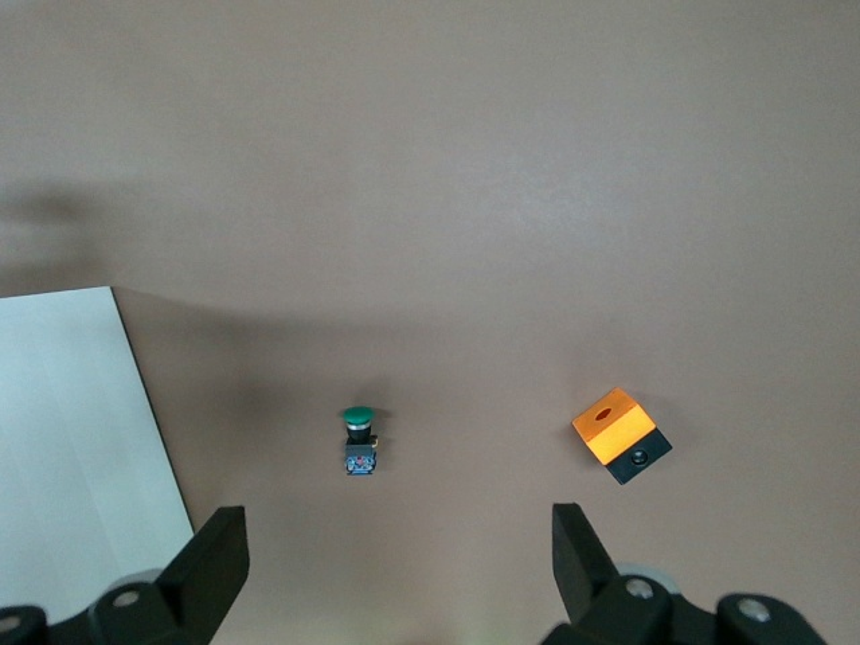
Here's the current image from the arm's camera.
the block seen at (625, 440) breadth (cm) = 7.0
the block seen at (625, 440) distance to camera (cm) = 57.1
